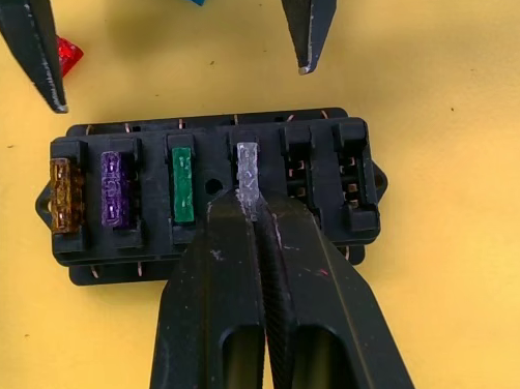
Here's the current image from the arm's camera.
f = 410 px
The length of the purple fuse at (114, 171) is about 1.9 cm.
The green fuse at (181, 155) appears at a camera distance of 10.8 cm.
